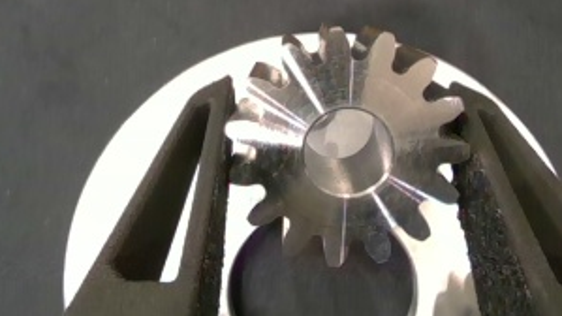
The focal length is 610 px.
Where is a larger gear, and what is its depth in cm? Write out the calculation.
Pixel: (318, 111)
Endpoints: (238, 150), (461, 141)
Size in pixels = sqrt((461 - 238)**2 + (150 - 141)**2) = 223 px
True size ~ 3.9 cm
Depth = focal length * true size / size in pixels = 610 * 3.9 / 223 = 10.7 cm
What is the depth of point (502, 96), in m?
0.165
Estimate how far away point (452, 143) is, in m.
0.106
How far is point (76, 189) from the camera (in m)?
0.168
